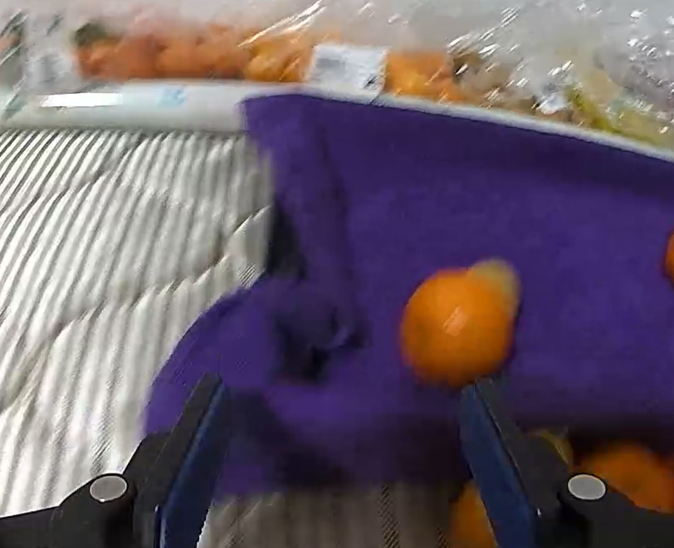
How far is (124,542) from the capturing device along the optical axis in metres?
0.07

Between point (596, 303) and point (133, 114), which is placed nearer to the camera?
point (596, 303)

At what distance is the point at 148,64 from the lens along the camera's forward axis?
1.060 ft

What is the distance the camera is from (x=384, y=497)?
154mm

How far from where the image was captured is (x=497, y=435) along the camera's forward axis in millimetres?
93

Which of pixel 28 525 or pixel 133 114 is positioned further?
pixel 133 114

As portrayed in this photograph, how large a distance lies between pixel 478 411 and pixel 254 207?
18.4cm

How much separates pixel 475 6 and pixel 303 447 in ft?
1.20

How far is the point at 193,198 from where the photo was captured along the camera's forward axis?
260 mm

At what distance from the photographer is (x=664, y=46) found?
34.0cm

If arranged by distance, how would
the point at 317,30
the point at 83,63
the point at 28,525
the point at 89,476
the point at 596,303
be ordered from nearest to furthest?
1. the point at 28,525
2. the point at 89,476
3. the point at 596,303
4. the point at 83,63
5. the point at 317,30

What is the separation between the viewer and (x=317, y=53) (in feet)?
1.14

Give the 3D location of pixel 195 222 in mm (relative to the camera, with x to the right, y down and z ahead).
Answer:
(-71, -26, 249)

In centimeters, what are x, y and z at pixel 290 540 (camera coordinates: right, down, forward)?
(-1.4, 8.1, 14.1)

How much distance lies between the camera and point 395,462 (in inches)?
5.76

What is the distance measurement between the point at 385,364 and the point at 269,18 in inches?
12.10

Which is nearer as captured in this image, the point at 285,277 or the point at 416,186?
the point at 285,277

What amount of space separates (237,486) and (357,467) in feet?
0.12

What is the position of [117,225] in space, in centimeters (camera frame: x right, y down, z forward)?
(-11.0, -2.4, 24.0)

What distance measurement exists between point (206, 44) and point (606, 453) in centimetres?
37.0

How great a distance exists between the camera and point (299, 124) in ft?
0.83

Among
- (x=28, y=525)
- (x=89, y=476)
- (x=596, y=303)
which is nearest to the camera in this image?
(x=28, y=525)

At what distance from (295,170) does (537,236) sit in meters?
0.14
